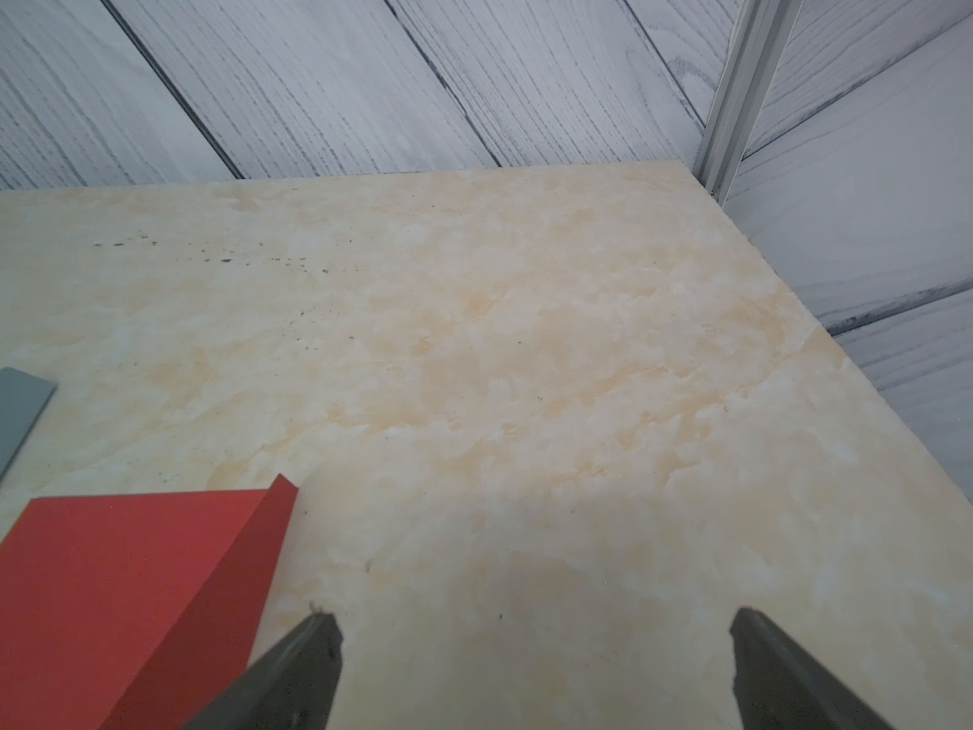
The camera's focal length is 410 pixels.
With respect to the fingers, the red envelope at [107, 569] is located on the left.
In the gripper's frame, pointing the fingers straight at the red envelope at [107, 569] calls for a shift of 152 millimeters to the left and 29 millimeters down.
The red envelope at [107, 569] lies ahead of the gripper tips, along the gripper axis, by 38 millimeters.
